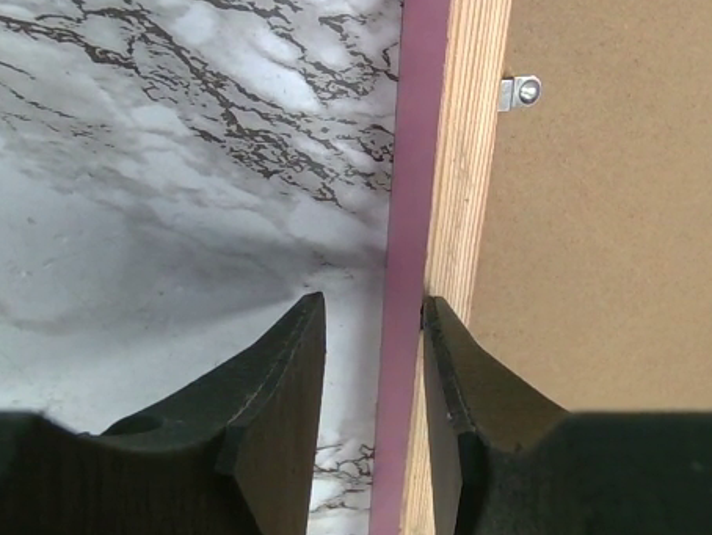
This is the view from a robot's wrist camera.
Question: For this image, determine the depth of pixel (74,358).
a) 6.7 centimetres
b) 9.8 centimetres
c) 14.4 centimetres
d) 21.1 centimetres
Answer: c)

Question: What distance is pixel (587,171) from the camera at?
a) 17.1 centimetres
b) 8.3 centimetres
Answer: a)

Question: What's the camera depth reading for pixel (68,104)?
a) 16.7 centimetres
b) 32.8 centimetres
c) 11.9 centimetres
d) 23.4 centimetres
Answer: c)

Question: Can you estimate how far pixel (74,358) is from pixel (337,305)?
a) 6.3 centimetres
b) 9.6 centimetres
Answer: a)

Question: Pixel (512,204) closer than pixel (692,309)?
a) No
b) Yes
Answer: b)

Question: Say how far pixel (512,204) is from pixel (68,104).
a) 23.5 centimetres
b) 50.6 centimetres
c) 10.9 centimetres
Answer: c)

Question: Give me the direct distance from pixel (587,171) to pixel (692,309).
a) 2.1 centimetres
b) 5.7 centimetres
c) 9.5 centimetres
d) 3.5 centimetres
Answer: c)

